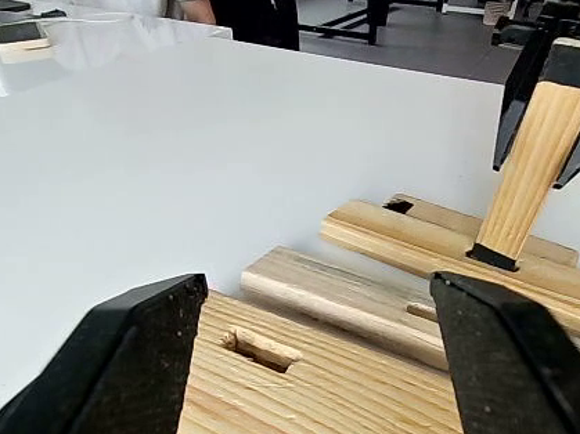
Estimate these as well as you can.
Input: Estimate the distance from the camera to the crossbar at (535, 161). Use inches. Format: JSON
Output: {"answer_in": 8.7}
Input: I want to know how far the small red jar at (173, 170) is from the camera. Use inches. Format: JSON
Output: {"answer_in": null}
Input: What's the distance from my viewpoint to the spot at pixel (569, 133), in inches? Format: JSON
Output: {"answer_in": 8.2}
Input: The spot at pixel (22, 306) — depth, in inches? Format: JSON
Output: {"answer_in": 10.2}
